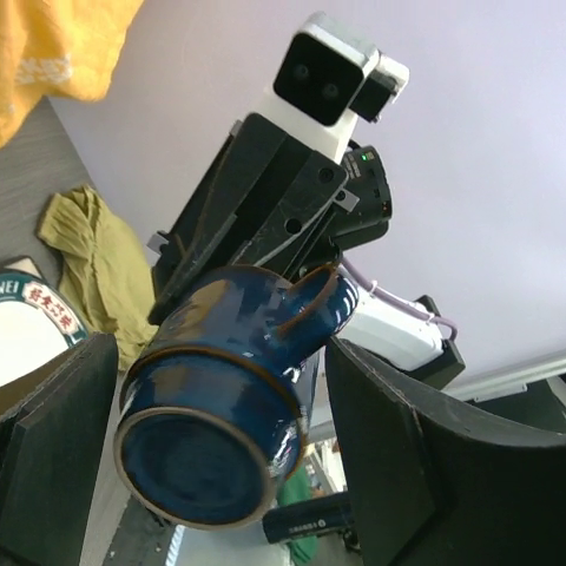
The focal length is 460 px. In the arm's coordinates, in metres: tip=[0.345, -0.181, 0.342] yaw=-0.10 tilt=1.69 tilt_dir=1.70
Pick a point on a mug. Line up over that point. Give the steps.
Mug: pixel (218, 392)
Where the gripper would land: (220, 342)
Offset right in the picture: about -0.012 m
Offset up in the picture: about -0.032 m
Picture right, in the arm's axes = (cos(yaw), sin(yaw)) = (cos(-0.10), sin(-0.10)) = (0.995, -0.100)
Picture up, in the arm's axes = (-sin(yaw), cos(yaw)) = (0.100, 0.995)
Move = offset right * picture right + offset up * picture up = -0.012 * (0.995, -0.100) + (-0.032) * (0.100, 0.995) = (-0.015, -0.031) m
New position = tip + move = (0.345, -0.181) + (-0.015, -0.031) = (0.330, -0.212) m
Length of the move = sqrt((-0.015)^2 + (-0.031)^2) = 0.034 m
Lined up before the move (within 0.02 m)? 0.034 >= 0.02, so no
